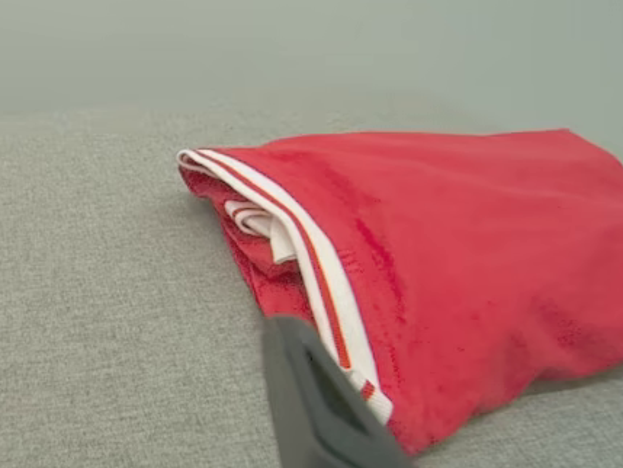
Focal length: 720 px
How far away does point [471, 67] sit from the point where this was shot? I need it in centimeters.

88.3cm.

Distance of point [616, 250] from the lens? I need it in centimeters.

31.4cm.

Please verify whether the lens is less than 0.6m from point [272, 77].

No.

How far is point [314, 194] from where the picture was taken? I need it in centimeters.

31.2cm.

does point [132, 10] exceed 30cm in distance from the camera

Yes.

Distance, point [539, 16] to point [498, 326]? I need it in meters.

0.691m.

